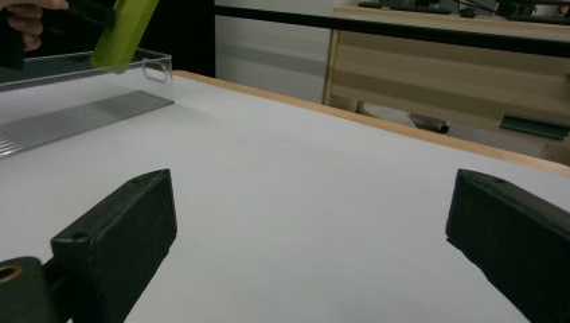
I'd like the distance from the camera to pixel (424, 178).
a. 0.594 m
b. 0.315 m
b

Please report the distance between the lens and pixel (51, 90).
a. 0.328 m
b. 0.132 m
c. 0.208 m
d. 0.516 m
a

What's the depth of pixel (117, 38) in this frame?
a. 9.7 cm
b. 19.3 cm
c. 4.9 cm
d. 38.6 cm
d

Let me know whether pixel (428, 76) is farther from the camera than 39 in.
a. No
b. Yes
b

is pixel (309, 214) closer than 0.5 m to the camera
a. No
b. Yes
b

